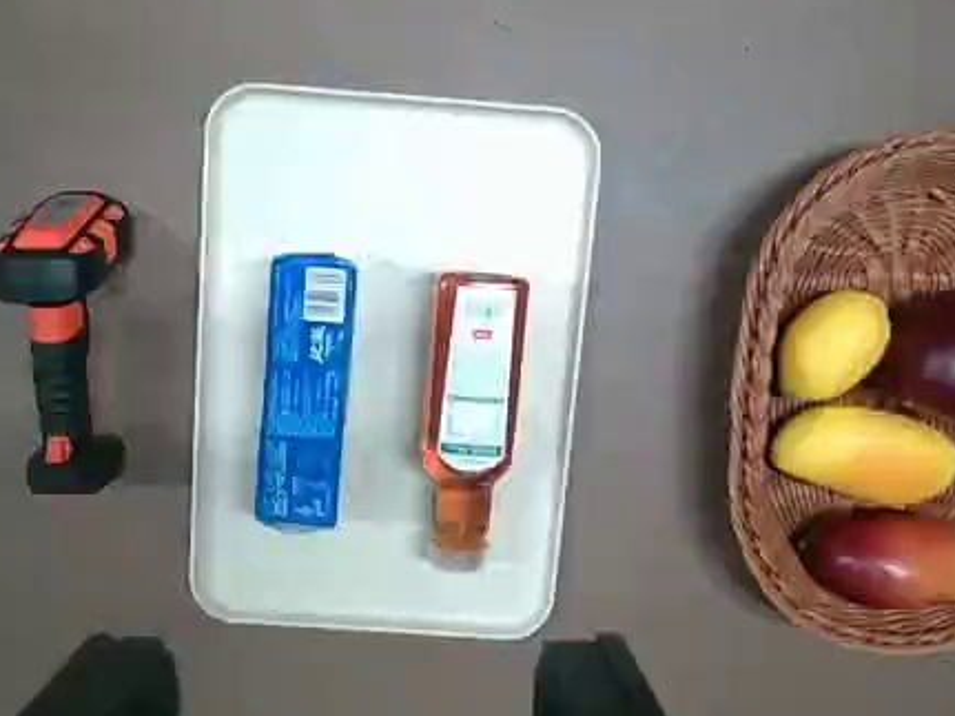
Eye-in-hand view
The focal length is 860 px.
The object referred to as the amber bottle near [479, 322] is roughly 185 mm long.
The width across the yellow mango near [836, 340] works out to 66 mm.
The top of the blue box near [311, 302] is 59 mm above the table.
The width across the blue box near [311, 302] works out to 52 mm.
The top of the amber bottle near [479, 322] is 64 mm above the table.
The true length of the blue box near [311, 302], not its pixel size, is 173 mm.
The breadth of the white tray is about 264 mm.
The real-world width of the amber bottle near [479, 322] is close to 61 mm.
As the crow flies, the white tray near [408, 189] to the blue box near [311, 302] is 111 mm.
